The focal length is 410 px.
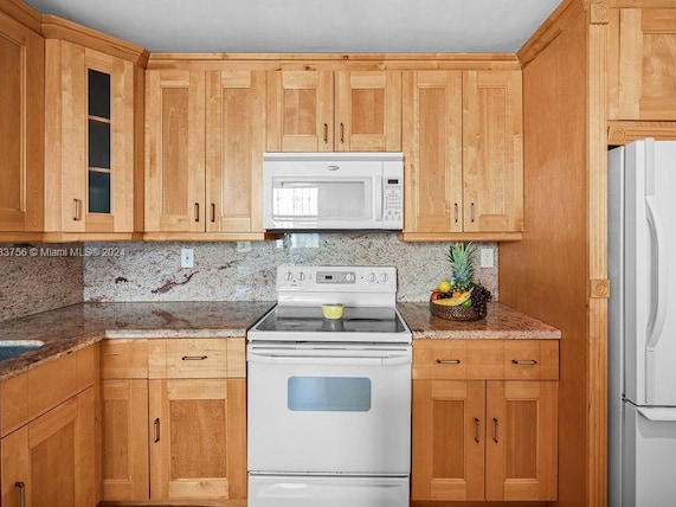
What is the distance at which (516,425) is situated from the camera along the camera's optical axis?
185 centimetres

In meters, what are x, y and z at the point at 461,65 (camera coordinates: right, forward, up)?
(0.67, 2.19, 1.02)

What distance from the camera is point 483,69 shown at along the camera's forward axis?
2.19 meters

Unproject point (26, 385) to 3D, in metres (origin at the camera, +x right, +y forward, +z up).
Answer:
(-1.07, 1.43, -0.45)

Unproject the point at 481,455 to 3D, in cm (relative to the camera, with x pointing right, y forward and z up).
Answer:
(66, 186, -93)

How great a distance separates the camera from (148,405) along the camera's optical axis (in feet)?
6.18

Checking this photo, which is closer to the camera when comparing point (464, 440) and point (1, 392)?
point (1, 392)

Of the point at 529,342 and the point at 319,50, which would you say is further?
the point at 319,50

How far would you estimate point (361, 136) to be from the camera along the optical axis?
7.24 ft

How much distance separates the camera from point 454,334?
1.84m

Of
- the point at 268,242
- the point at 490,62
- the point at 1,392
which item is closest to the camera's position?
the point at 1,392

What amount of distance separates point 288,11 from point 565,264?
1677 mm

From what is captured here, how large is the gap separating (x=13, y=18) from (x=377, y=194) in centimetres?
176

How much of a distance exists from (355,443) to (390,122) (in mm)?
1626

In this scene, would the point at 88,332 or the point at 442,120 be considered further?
the point at 442,120

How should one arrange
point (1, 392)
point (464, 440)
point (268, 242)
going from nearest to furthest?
point (1, 392), point (464, 440), point (268, 242)

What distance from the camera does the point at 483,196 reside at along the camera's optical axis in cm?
221

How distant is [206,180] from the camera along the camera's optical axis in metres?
2.24

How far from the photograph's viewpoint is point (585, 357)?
1.60 m

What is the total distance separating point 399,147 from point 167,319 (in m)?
1.52

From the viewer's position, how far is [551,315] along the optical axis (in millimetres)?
1894

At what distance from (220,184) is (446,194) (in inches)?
48.9

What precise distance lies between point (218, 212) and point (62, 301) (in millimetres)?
1102
